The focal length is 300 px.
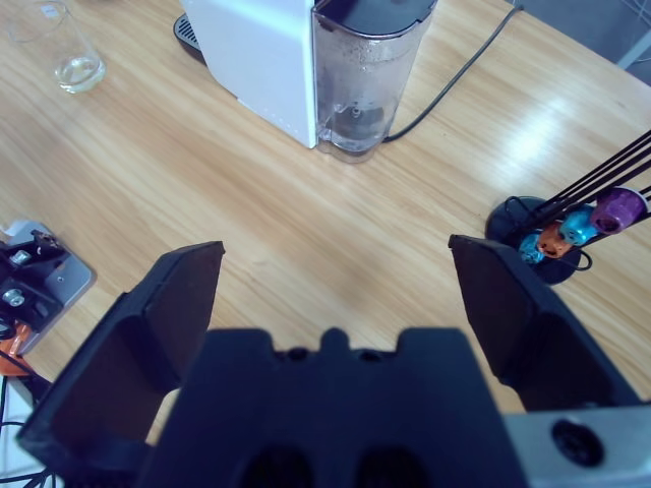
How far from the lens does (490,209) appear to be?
0.371 meters

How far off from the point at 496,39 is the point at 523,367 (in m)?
0.555

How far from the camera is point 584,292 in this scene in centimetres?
34.5

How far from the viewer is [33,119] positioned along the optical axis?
383 millimetres

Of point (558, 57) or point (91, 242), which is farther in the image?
point (558, 57)

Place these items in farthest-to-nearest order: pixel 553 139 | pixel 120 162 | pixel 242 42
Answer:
pixel 553 139 > pixel 120 162 > pixel 242 42

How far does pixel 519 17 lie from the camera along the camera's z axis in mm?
469

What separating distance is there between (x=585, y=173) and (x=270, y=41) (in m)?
0.414

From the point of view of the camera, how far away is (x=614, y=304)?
342mm

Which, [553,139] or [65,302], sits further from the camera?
[553,139]

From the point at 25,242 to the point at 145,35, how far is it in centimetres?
33.2

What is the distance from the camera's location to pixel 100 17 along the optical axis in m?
0.438

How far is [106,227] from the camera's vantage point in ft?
1.132

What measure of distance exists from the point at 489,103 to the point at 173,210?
0.439m

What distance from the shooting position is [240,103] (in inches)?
15.79

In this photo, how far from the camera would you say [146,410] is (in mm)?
78

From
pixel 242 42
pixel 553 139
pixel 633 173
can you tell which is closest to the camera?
pixel 633 173

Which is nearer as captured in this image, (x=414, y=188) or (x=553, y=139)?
(x=414, y=188)

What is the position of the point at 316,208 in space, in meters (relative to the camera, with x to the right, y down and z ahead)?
(-0.020, -0.059, 0.362)

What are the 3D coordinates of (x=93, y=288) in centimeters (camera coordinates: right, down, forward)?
(-26.1, 3.3, 32.5)

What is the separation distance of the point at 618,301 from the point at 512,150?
0.220 m

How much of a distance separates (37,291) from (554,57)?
2.397 feet

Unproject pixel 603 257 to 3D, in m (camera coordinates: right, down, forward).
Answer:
(0.324, 0.000, 0.358)
